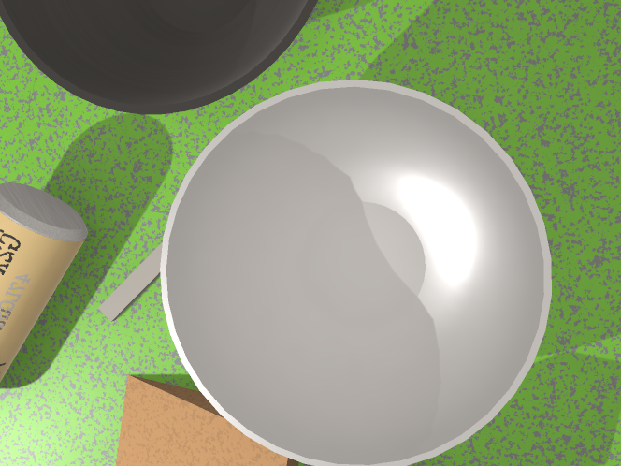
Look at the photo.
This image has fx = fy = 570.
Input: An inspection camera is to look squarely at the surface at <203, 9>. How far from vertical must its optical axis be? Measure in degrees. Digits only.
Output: 0
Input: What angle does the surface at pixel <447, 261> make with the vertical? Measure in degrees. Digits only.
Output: 75
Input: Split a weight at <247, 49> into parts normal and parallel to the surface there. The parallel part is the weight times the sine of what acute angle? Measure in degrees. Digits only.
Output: 49
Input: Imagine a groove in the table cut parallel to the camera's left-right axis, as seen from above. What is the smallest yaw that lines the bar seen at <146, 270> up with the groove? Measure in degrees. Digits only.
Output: 44
